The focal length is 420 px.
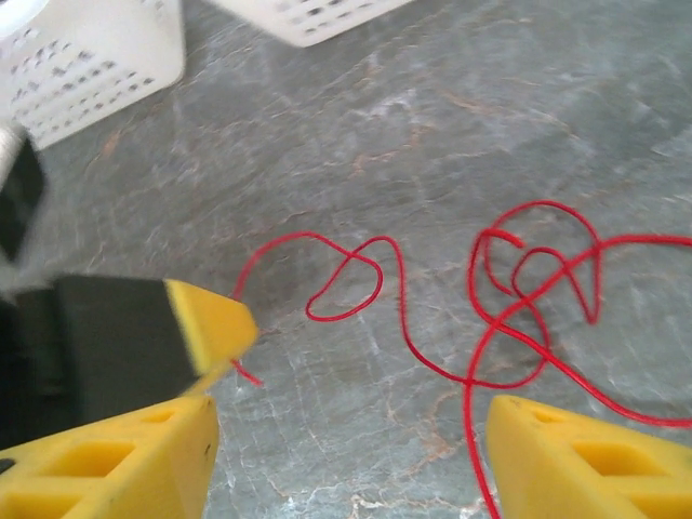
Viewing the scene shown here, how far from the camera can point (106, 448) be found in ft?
0.234

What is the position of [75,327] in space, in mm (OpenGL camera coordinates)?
(-82, -21, -125)

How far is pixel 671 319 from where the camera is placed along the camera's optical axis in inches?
6.14

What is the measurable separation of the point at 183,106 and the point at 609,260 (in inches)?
10.11

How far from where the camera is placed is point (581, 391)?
0.535 ft

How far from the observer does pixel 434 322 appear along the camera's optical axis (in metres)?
0.189

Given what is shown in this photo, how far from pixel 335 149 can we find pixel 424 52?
0.217 feet

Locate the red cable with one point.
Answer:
(401,293)

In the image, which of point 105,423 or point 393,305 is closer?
point 105,423

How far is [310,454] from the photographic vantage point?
201 millimetres

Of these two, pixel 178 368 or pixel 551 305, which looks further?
pixel 551 305

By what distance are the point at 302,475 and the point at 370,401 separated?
0.050m

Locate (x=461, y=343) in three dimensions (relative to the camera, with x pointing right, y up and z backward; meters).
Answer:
(0.048, -0.038, -0.183)

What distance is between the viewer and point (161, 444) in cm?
7.0

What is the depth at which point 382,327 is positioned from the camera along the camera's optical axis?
198mm

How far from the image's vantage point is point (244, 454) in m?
0.214

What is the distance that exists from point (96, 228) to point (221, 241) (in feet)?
0.354

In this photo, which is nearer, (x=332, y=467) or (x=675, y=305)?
(x=675, y=305)
